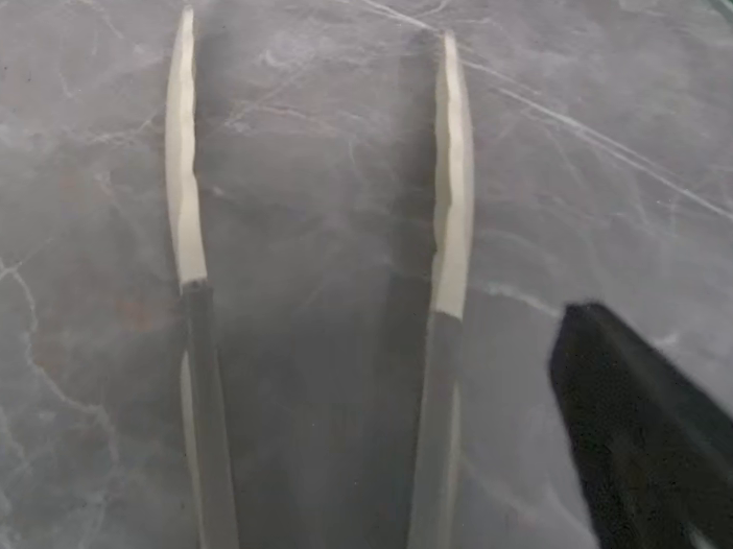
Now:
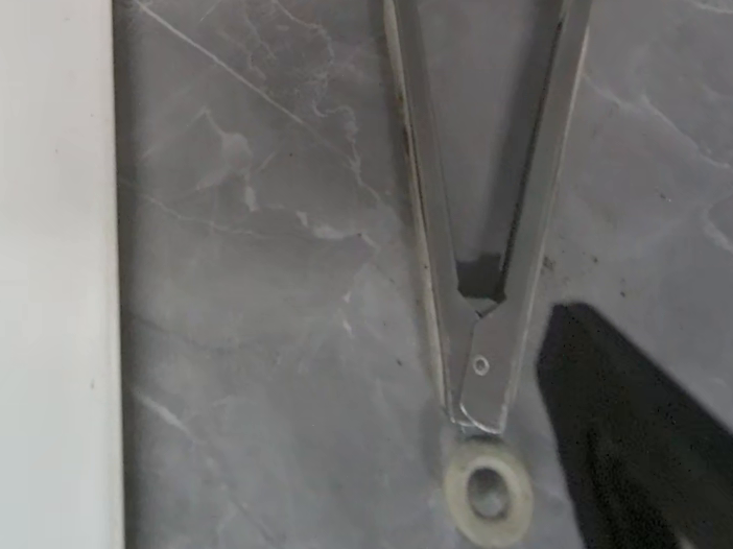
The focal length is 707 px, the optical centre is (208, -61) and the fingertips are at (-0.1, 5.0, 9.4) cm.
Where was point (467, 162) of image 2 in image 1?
out of view
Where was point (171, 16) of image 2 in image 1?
out of view
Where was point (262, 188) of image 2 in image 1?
out of view
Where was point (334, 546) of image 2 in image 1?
out of view
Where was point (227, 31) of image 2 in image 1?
out of view
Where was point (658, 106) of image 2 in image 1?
[570, 508]
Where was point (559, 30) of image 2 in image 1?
[419, 396]
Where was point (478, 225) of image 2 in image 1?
out of view
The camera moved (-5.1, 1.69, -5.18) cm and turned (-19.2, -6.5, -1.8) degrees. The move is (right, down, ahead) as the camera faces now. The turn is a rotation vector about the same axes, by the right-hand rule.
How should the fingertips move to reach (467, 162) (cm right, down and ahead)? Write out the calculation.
Match in image 1: out of view, so can't triangulate
Depth by eye ≈ 24.5 cm
Right of the camera ≈ 8.9 cm
Down from the camera ≈ 7.3 cm
Offset = (right, down, depth) - fingertips = (8.9, 7.3, 24.5) - (-0.1, 5.0, 9.4) = (9.0, 2.3, 15.1) cm
If I closed now, would that point be between the fingertips? no
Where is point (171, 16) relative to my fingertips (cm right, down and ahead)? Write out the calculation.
Match in image 1: out of view, so can't triangulate
Depth by eye ≈ 27.6 cm
Right of the camera ≈ -1.4 cm
Down from the camera ≈ 2.8 cm
Offset = (right, down, depth) - fingertips = (-1.4, 2.8, 27.6) - (-0.1, 5.0, 9.4) = (-1.3, -2.2, 18.2) cm
If I closed now, would that point be between the fingertips? no
